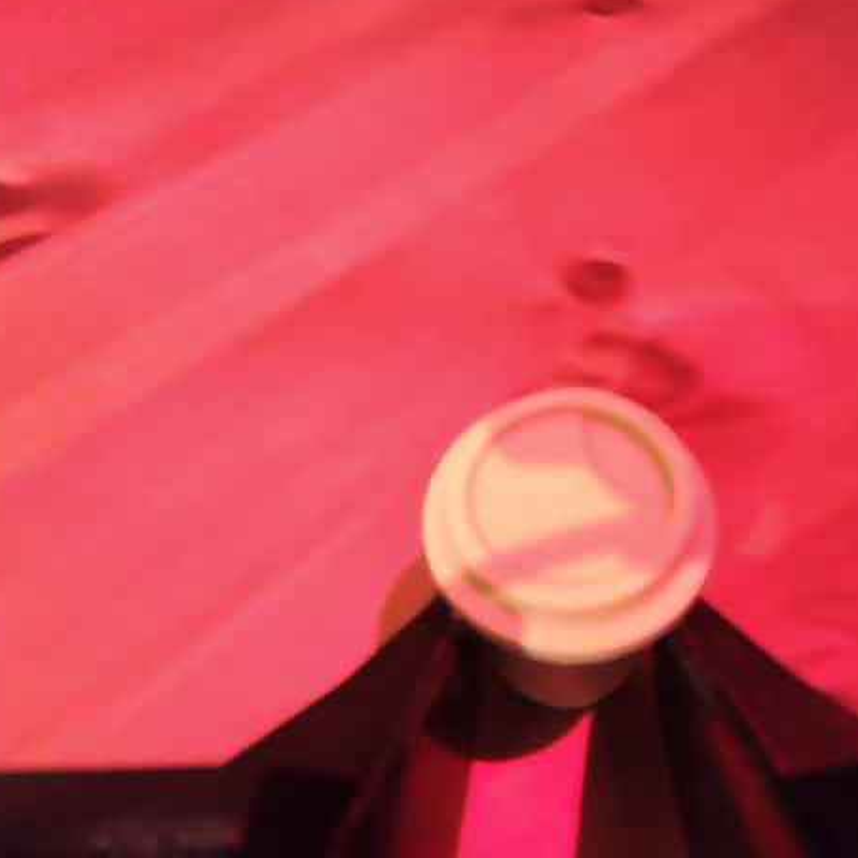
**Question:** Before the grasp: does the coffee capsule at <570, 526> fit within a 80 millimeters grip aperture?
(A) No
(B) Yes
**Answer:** B

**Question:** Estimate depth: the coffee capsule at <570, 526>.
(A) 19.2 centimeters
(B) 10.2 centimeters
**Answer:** B

